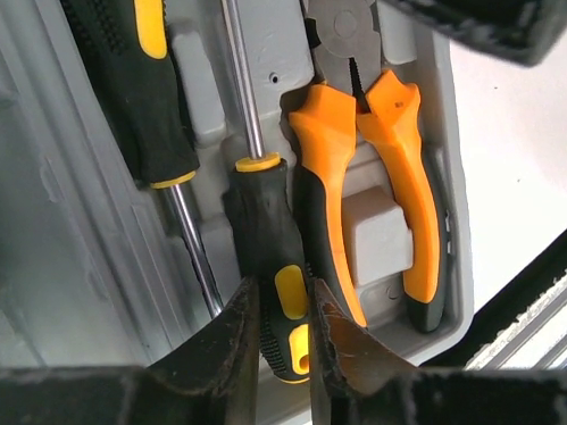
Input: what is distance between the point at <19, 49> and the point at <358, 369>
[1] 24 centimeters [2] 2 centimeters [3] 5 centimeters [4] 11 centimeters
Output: 4
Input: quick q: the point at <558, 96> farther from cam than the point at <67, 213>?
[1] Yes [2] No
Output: 1
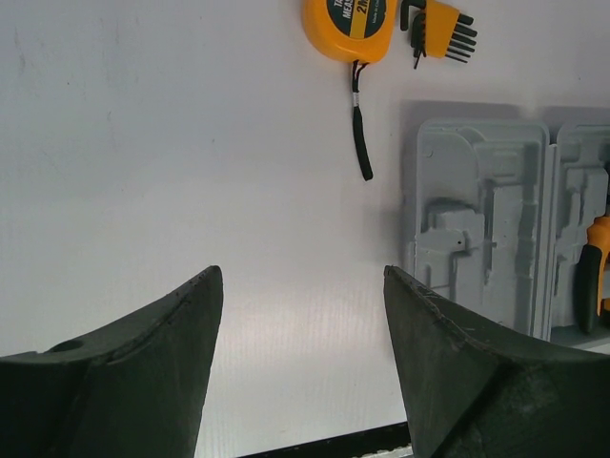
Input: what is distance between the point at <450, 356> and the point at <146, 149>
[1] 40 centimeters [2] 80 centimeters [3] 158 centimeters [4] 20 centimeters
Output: 4
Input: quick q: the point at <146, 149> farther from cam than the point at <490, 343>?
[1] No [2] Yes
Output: 2
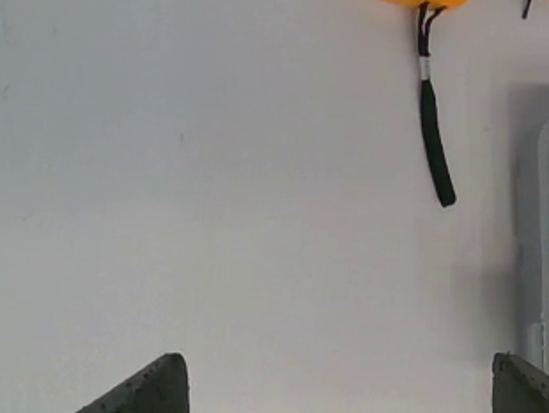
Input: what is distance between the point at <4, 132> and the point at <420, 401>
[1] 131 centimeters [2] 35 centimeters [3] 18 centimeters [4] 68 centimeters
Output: 3
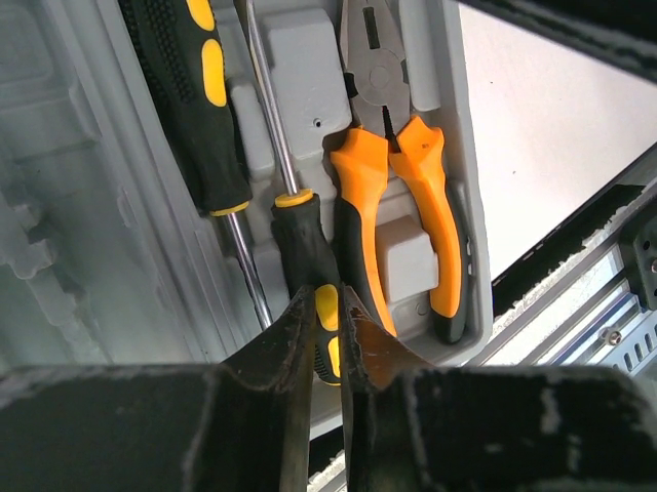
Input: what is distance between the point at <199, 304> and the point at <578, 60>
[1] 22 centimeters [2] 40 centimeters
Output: 1
